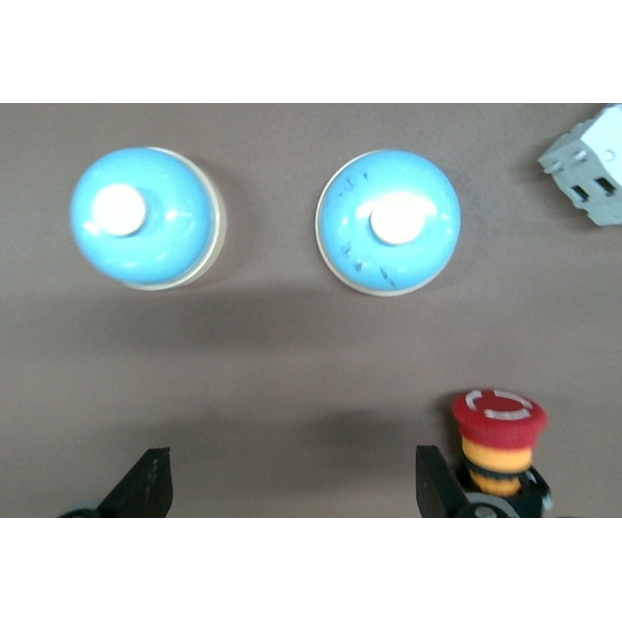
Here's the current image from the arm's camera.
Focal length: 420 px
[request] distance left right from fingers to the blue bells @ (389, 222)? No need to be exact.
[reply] right by 0.04 m
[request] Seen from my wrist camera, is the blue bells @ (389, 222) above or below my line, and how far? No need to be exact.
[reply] up by 0.09 m
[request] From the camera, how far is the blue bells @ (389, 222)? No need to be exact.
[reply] 0.16 m
